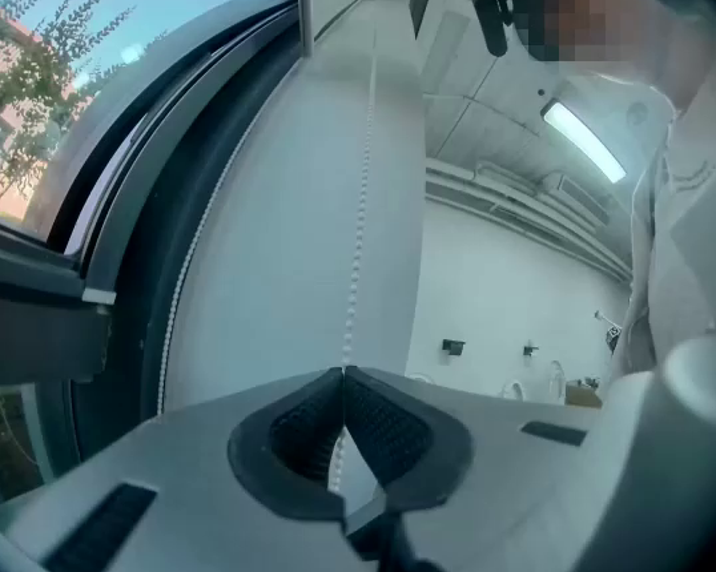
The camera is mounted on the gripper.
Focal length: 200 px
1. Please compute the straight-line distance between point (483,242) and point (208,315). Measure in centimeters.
roughly 246.5 cm
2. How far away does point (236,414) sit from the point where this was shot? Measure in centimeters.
roughly 5.9 cm
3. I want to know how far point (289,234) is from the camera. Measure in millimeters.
roughly 183 mm
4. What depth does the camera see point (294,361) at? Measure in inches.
roughly 6.6 in
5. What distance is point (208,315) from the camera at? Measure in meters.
roughly 0.165 m
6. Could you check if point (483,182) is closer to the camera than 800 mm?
no
